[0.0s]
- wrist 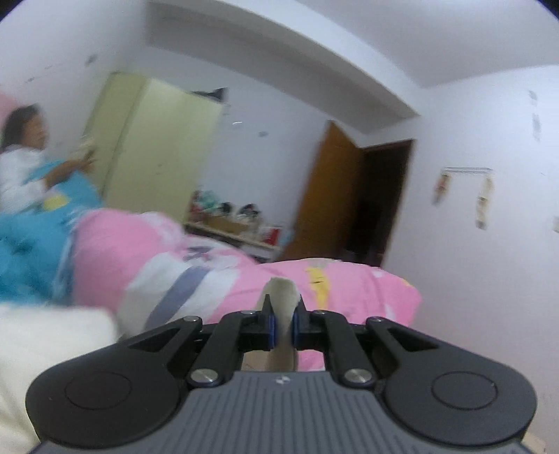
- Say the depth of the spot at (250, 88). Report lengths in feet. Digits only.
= 8.0
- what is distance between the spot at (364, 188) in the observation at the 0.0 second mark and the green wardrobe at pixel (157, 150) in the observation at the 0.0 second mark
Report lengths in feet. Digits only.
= 7.1
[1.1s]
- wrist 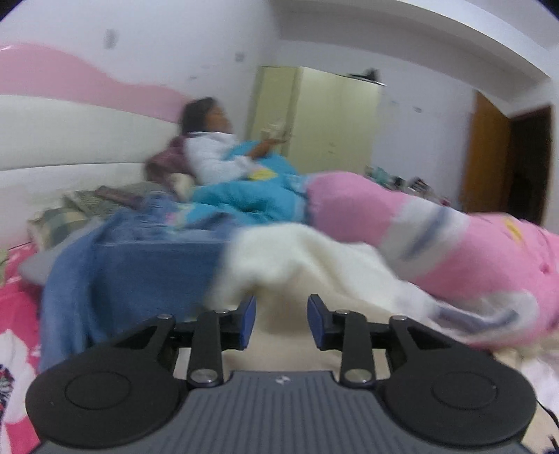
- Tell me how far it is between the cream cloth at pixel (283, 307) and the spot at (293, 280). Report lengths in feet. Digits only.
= 0.1
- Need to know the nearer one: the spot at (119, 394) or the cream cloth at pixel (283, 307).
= spot at (119, 394)
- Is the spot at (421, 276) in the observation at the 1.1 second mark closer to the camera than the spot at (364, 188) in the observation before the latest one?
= yes
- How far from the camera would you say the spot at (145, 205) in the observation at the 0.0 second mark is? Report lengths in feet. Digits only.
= 6.0
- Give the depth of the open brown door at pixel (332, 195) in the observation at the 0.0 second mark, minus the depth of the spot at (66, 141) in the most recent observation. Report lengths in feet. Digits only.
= 6.7
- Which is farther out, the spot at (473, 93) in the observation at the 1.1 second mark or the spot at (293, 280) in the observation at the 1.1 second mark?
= spot at (473, 93) in the observation at the 1.1 second mark
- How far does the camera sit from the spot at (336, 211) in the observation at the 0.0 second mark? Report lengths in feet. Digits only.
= 8.8
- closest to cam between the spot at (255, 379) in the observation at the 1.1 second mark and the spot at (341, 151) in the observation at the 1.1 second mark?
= spot at (255, 379) in the observation at the 1.1 second mark
